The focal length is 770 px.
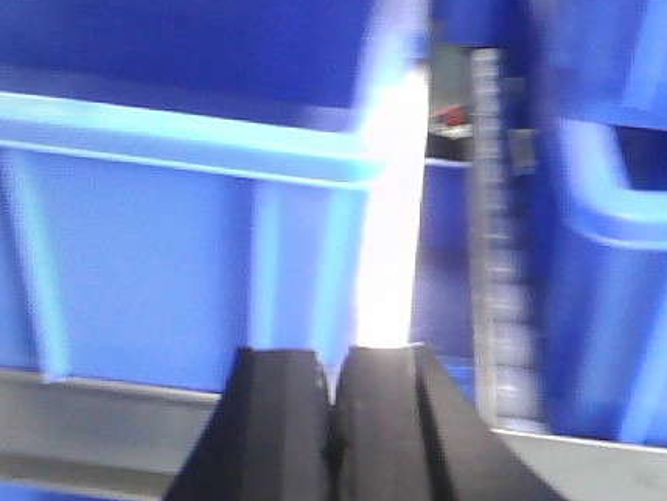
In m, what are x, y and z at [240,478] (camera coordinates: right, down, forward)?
(-0.010, 0.024, 0.085)

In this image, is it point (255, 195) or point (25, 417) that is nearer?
point (255, 195)

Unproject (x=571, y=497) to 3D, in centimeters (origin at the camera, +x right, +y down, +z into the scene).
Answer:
(12.2, 12.6, 41.3)

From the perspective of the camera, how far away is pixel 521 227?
565 millimetres

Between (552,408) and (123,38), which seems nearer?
(552,408)

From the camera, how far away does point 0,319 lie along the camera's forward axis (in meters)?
0.36

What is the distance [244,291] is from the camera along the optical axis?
0.34 m

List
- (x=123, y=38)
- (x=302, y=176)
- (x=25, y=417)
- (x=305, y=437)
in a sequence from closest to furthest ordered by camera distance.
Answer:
(x=305, y=437)
(x=302, y=176)
(x=25, y=417)
(x=123, y=38)

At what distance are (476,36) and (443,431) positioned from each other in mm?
735

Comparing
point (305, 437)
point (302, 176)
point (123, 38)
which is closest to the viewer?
point (305, 437)

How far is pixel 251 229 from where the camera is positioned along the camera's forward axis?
0.31 m

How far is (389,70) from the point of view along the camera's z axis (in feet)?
1.07

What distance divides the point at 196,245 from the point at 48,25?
0.37m

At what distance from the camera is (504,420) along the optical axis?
0.42 m

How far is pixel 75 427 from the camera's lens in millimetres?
405

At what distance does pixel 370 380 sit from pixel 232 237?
0.22 meters

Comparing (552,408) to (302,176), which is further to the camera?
(552,408)

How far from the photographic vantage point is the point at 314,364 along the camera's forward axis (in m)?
0.11

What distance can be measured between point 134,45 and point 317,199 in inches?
14.33

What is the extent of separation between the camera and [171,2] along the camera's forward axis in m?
0.57

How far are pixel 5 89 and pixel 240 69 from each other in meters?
0.18

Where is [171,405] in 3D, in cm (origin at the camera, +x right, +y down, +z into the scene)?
(-8.0, 7.7, 39.1)

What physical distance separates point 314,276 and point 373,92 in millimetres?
81
